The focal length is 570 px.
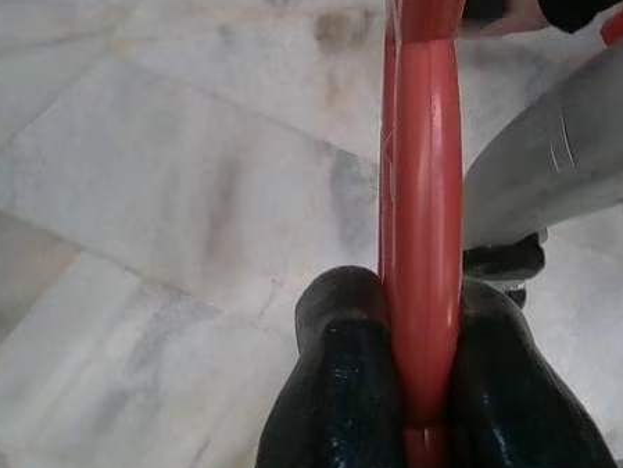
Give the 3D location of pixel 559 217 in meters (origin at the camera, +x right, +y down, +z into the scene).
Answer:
(0.193, -0.013, 0.427)

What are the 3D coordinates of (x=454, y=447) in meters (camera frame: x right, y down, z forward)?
(0.017, 0.025, 0.066)

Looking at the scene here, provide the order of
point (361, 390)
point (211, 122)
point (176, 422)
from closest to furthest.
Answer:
1. point (361, 390)
2. point (176, 422)
3. point (211, 122)

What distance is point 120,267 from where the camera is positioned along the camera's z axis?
2.982 feet

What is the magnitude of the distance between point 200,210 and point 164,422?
32.8cm

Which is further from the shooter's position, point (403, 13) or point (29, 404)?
point (29, 404)

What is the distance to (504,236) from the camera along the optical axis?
1.609 ft

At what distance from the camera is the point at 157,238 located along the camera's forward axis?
91.7 centimetres

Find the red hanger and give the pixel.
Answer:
(422, 184)

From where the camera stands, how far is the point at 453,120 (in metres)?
0.07

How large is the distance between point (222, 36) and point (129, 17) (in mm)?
170

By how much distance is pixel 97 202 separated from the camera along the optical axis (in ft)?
3.08

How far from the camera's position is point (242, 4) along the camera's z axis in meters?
1.02

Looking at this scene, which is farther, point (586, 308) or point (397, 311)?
point (586, 308)

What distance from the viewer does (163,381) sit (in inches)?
33.83

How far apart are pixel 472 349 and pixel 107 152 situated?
970 mm

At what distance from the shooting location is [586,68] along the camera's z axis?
0.36 m

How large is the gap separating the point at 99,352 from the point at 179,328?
0.12m
